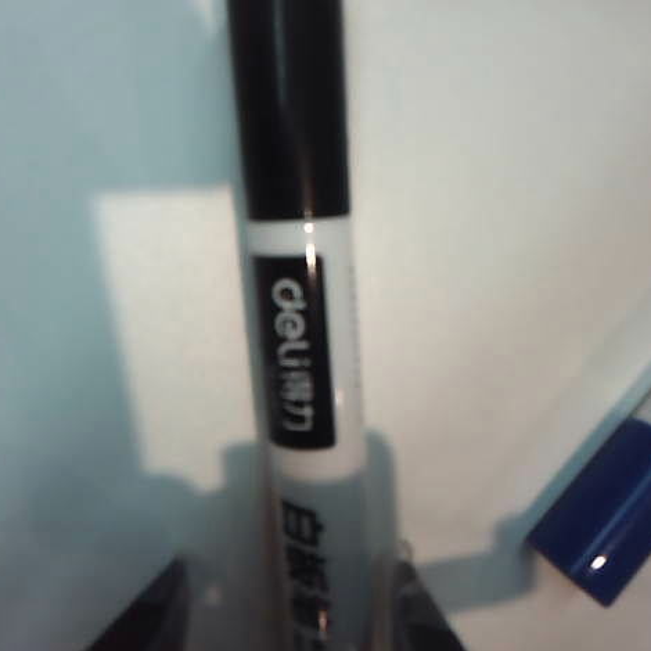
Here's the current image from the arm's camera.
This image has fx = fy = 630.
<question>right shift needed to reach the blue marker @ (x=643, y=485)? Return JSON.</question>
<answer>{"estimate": true}</answer>
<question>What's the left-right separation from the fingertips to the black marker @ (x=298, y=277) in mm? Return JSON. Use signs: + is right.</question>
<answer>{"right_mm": 2}</answer>
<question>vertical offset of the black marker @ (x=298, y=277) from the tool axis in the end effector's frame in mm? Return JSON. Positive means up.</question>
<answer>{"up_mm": 44}</answer>
